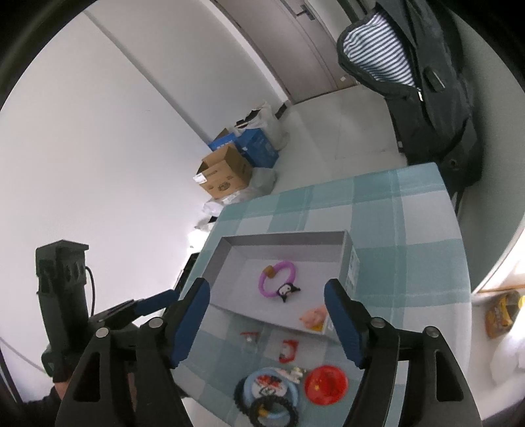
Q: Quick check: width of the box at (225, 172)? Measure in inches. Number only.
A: 11.5
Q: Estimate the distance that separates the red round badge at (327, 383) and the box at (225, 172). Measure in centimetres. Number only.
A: 104.0
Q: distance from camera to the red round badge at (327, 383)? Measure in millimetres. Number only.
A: 141
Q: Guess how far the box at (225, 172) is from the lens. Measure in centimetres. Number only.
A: 103.9
